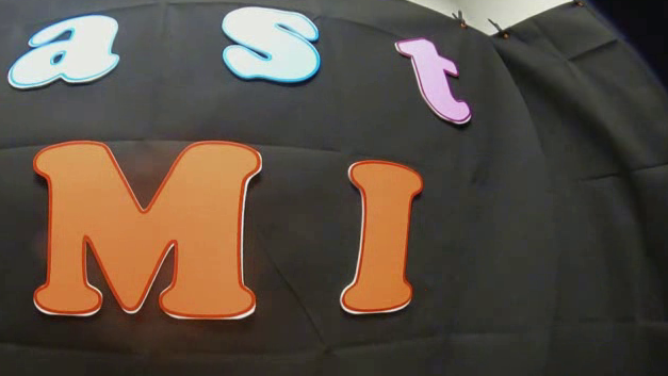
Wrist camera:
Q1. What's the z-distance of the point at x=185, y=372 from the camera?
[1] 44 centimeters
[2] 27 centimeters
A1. [1] 44 centimeters

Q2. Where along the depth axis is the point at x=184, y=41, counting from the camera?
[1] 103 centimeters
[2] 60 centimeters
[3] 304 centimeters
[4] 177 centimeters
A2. [2] 60 centimeters

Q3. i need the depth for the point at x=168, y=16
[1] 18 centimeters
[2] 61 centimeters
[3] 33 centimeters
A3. [2] 61 centimeters

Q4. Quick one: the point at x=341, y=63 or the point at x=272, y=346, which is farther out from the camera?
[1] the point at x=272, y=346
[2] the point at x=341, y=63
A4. [2] the point at x=341, y=63

